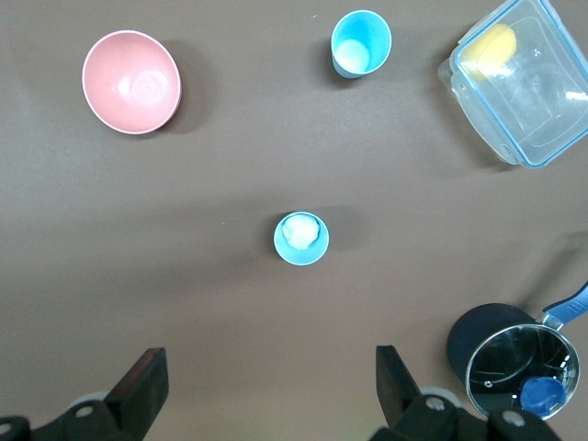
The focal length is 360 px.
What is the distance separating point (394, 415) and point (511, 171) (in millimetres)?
555

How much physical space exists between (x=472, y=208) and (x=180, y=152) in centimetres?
47.4

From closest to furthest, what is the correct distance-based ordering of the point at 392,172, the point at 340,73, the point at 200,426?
the point at 340,73 < the point at 392,172 < the point at 200,426

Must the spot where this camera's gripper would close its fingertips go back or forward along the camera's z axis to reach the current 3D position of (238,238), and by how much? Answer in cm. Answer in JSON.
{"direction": "forward", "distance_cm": 42.0}

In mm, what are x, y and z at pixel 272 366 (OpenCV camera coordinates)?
(-43, 257, 631)

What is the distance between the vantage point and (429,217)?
0.57 metres

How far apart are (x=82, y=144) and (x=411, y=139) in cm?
51.4

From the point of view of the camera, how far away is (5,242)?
0.59 m

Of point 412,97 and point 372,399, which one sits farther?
point 372,399

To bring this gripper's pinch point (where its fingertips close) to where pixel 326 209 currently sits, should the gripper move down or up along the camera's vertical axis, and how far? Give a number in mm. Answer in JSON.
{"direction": "up", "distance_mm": 81}

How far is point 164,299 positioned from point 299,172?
0.32 m

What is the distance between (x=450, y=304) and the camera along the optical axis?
605 mm

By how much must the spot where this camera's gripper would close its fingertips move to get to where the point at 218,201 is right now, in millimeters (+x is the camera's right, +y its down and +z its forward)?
(-114, -92, 407)

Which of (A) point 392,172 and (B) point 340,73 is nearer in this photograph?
(B) point 340,73

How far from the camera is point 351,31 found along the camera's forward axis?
50.4 centimetres

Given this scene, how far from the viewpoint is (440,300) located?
23.77 inches

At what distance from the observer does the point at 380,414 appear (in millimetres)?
651

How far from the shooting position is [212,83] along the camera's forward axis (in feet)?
1.75

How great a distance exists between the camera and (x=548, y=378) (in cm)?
50.1

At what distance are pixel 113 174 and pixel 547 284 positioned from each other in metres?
0.74

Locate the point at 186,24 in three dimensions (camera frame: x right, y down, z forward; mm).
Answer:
(-162, -290, 517)

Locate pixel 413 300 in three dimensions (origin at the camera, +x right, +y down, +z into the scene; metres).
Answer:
(0.200, 0.135, 0.604)

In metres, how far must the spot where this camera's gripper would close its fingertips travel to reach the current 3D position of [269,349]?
0.49

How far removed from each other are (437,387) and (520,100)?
1.621 ft

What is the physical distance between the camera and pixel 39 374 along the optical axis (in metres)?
0.64

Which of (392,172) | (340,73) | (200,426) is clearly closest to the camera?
(340,73)

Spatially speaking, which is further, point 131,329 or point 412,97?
point 131,329
